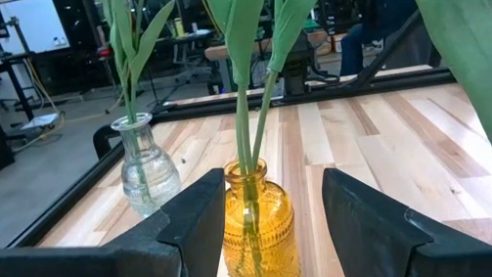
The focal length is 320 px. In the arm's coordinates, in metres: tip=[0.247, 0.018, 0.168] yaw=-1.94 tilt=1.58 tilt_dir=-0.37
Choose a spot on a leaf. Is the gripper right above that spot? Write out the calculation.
Leaf: pixel (246, 4)
Going straight down, the gripper lands: below the picture
Error right in the picture ≈ 0.001 m
Error up in the picture ≈ 0.059 m
Picture right, in the arm's axes = (cos(yaw), sin(yaw)) = (cos(-1.94), sin(-1.94)) = (-0.361, -0.933)
Picture up, in the arm's axes = (-sin(yaw), cos(yaw)) = (0.933, -0.361)
Move = error right × picture right + error up × picture up = 0.001 × (-0.361, -0.933) + 0.059 × (0.933, -0.361) = (0.055, -0.022) m
Goal = tip + move = (0.247, 0.018) + (0.055, -0.022) = (0.302, -0.004) m
Length of the move = √(0.055² + (-0.022)²) = 0.059 m
Lined up (within 0.02 m)? 0.059 ≥ 0.02, so no
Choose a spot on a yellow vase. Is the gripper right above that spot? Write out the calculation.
Yellow vase: pixel (259, 239)
Going straight down, the gripper lands: below the picture
Error right in the picture ≈ -0.016 m
Error up in the picture ≈ 0.096 m
Picture right, in the arm's axes = (cos(yaw), sin(yaw)) = (cos(-1.94), sin(-1.94)) = (-0.361, -0.933)
Picture up, in the arm's axes = (-sin(yaw), cos(yaw)) = (0.933, -0.361)
Move = error right × picture right + error up × picture up = -0.016 × (-0.361, -0.933) + 0.096 × (0.933, -0.361) = (0.095, -0.020) m
Goal = tip + move = (0.247, 0.018) + (0.095, -0.020) = (0.342, -0.002) m
Length of the move = √(0.095² + (-0.020)²) = 0.097 m
Lined up (within 0.02 m)? 0.097 ≥ 0.02, so no
